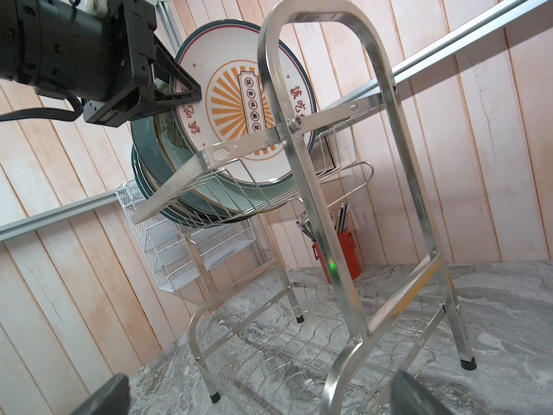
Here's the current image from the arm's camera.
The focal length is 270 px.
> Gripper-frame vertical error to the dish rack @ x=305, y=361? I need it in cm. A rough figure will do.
Down: 31 centimeters
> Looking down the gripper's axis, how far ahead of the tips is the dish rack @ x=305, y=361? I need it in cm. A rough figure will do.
26 centimeters
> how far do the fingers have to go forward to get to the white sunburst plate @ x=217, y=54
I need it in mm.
297 millimeters
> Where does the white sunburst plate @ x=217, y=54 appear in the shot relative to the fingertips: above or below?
Above
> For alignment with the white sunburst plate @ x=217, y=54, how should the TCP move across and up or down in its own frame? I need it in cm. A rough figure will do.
Left: 4 centimeters, up: 12 centimeters
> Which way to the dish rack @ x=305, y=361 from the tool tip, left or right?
Right
